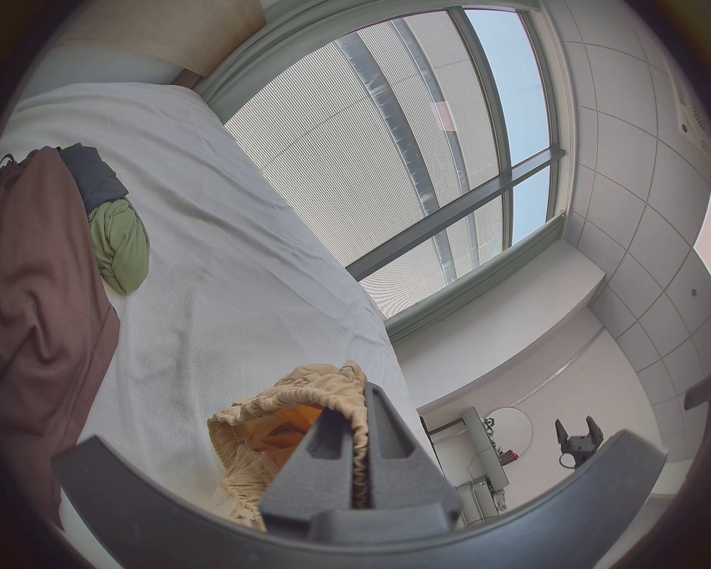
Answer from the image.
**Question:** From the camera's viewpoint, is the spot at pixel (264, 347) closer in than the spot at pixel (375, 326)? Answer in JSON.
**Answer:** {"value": true}

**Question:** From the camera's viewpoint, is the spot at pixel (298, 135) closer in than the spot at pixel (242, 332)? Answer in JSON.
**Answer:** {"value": false}

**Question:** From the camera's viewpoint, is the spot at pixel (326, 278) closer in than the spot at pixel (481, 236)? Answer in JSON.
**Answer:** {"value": true}

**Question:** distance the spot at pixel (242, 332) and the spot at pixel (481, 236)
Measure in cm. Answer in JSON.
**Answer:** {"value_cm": 206}

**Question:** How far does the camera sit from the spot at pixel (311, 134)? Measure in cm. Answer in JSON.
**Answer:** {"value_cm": 92}

